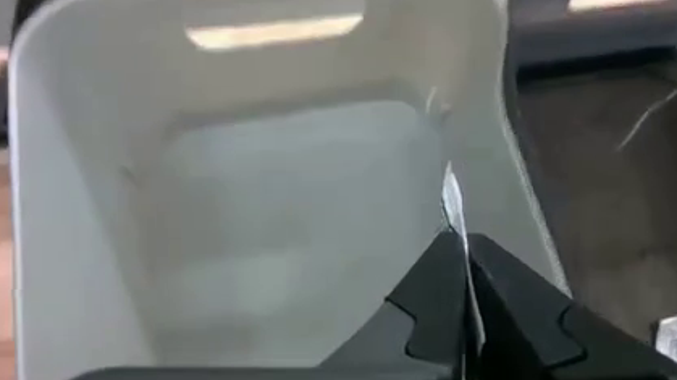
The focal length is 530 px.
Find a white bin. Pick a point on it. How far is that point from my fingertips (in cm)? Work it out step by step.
Where the fingertips would meet: pixel (466, 262), depth ≈ 11.0 cm
White bin: pixel (251, 102), depth ≈ 20.2 cm
Forward = object depth - fingertip depth = 20.2 - 11.0 = 9.2 cm
Right of the fingertips ≈ -7.5 cm
Down from the fingertips ≈ -4.6 cm
Straight-line distance = √(forward² + right² + down²) = √(9.2² + (-7.5)² + (-4.6)²) = 12.7 cm
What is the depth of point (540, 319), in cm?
6.9
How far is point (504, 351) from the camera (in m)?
0.074
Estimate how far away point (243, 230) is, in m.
0.196
